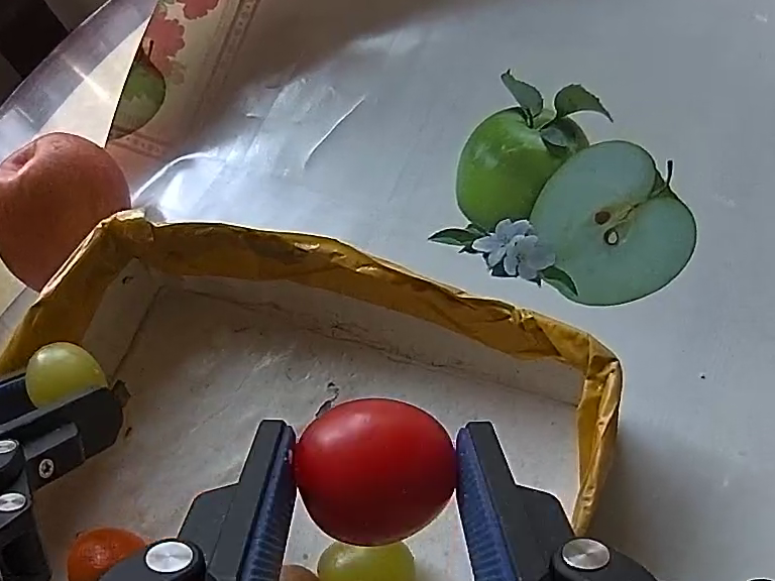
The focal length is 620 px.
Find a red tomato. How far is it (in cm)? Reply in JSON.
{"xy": [374, 465], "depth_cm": 11.0}
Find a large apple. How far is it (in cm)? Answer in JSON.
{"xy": [515, 150], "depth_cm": 22.2}
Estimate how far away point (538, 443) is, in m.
0.174
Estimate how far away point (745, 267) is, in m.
0.176
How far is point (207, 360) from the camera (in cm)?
22.3
